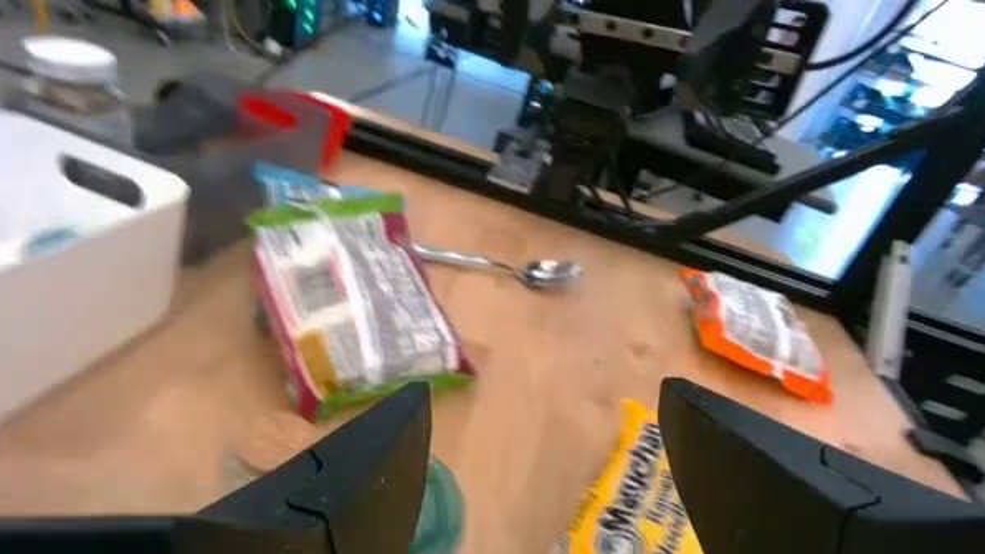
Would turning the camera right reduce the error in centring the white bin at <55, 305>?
No.
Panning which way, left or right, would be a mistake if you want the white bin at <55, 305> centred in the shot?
Right.
